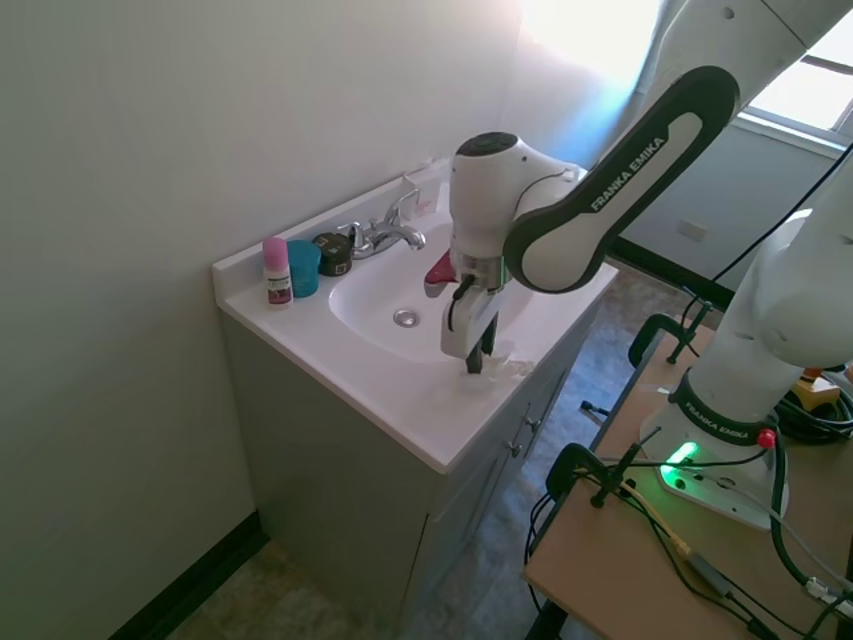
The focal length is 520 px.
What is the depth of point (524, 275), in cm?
55.5
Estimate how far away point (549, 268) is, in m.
0.533
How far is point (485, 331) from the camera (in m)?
0.801
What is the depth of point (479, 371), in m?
0.791
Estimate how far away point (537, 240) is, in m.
0.526
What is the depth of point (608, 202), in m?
0.495
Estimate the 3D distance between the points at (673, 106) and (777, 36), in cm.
9.4
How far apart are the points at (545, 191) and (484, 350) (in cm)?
31.9
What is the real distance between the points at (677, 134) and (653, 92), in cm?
4.5
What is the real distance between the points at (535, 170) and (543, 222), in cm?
9.9
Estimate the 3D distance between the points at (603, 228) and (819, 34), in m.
0.231
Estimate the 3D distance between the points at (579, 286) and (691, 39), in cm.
23.9
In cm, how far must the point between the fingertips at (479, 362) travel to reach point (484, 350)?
2.2
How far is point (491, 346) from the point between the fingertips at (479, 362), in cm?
3.1
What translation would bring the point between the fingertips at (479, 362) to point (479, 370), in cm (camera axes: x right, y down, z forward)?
-0.3, 1.0, -3.0
